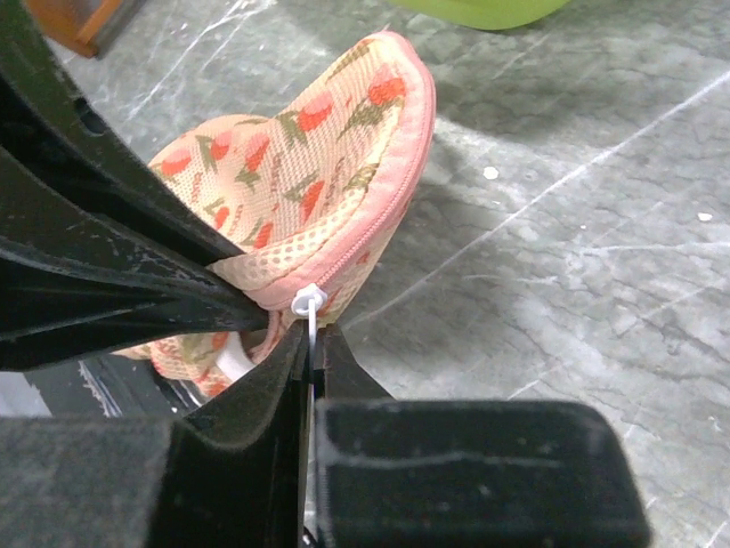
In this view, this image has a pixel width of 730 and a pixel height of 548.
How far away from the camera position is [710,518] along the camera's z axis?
0.20 m

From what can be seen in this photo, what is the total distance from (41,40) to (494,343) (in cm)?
22.0

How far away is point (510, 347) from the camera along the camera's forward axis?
250 mm

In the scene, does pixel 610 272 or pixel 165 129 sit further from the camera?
pixel 165 129

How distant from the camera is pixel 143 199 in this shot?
12.3 cm

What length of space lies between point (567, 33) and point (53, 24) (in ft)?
1.42

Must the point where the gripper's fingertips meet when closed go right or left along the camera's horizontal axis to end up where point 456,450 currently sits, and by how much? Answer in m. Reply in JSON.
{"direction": "right", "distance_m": 0.020}

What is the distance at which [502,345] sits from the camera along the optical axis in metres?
0.25

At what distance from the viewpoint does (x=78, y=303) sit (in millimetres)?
128

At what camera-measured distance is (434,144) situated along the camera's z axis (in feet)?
0.94

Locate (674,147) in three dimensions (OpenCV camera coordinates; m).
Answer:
(0.142, -0.058, 0.233)

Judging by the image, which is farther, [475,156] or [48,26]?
[48,26]

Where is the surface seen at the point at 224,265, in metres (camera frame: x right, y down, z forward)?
(-0.042, -0.003, 0.146)

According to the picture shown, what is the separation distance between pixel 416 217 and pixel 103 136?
0.19m

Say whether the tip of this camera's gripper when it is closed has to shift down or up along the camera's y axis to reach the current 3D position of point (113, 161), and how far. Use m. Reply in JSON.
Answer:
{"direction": "up", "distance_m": 0.045}

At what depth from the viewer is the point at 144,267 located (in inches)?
4.68

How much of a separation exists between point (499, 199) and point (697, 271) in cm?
9.4

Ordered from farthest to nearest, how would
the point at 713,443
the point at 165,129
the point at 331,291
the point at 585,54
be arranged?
the point at 165,129, the point at 585,54, the point at 713,443, the point at 331,291

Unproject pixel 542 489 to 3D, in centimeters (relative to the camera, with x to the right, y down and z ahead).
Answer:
(1.1, 1.3, 3.1)

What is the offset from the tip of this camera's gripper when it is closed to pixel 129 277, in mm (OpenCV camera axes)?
(-42, -17, -33)

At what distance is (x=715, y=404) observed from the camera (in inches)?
8.28

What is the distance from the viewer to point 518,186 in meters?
0.26

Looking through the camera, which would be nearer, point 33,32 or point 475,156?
point 33,32

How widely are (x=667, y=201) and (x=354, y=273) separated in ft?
0.55

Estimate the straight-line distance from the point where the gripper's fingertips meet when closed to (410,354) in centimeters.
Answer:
13.2

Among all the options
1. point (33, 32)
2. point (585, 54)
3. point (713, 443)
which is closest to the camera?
point (33, 32)
